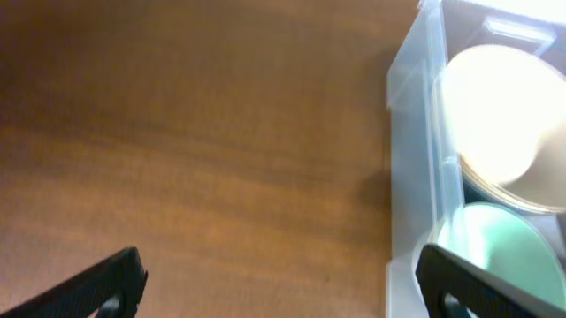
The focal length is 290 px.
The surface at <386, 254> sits 31.5 cm from the camera.
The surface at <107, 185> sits 30.5 cm from the camera.
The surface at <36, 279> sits 26.3 cm from the camera.
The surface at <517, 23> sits 33.2 cm from the camera.
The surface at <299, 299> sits 28.6 cm from the camera.
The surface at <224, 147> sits 34.0 cm from the camera.
